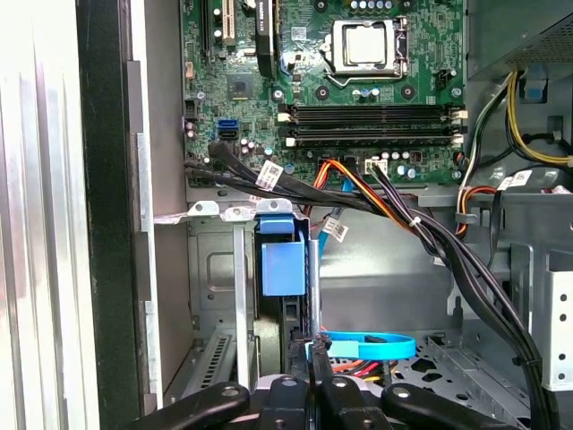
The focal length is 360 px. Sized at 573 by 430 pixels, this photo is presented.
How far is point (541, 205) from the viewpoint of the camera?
221 mm

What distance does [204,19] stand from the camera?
0.975ft

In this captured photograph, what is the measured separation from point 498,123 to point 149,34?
11.73 inches

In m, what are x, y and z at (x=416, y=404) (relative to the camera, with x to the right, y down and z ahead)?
(0.037, 0.053, 0.100)

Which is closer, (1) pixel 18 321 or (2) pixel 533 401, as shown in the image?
(2) pixel 533 401

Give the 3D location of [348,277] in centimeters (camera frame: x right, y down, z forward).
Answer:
(5.9, 5.5, 33.4)

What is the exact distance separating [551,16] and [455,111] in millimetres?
88

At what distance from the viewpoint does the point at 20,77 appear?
0.318 meters

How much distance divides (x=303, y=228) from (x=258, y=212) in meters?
0.028

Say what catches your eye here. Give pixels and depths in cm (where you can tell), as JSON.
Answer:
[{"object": "disk", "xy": [286, 279], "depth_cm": 17.4}, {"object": "blue ribbon cable", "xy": [376, 343]}]

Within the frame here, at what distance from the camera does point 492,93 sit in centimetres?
31.8

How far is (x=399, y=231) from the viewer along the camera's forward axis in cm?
33.3

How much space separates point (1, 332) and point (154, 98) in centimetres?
27.8

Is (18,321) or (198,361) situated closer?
(198,361)

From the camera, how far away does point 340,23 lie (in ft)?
0.985

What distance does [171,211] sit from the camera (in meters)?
0.268

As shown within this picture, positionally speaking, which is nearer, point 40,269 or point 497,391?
point 497,391

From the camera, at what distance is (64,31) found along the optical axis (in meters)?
0.317
